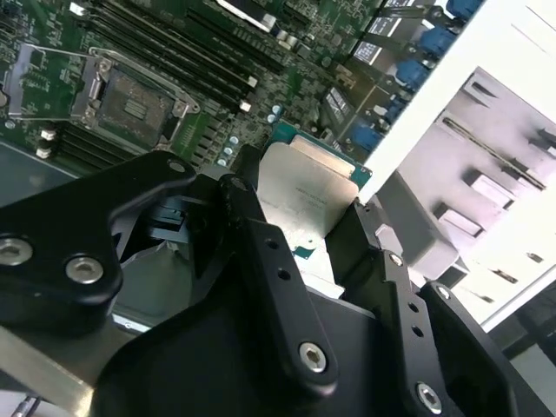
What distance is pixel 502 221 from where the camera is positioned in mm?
390

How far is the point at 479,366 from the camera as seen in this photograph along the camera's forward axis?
0.09m

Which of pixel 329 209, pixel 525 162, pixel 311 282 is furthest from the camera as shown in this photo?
pixel 311 282

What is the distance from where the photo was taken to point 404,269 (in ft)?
0.37

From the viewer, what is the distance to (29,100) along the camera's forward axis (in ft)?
1.03

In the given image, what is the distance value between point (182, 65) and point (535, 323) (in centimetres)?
175.5

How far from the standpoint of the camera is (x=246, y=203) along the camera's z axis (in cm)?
10.1

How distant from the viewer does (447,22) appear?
181mm

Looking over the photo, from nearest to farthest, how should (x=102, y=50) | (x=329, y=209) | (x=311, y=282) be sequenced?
(x=329, y=209) < (x=102, y=50) < (x=311, y=282)

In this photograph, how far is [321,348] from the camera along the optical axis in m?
0.06

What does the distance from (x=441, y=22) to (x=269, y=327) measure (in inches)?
7.50

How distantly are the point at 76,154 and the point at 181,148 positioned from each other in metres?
0.10

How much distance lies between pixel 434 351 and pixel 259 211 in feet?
0.19

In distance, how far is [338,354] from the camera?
0.242 ft

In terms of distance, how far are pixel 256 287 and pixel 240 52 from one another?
266 mm

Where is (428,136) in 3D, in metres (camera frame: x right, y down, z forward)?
(0.151, -0.069, 0.340)

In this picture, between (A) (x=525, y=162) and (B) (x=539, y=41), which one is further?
(A) (x=525, y=162)

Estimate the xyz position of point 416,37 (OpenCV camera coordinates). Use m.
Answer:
(0.080, -0.097, 0.196)

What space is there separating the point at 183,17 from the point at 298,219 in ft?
0.74

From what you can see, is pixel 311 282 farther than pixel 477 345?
Yes

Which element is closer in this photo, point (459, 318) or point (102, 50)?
point (459, 318)

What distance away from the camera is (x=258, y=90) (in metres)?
0.31

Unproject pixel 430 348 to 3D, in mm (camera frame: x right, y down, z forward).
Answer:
(36, 33, 80)
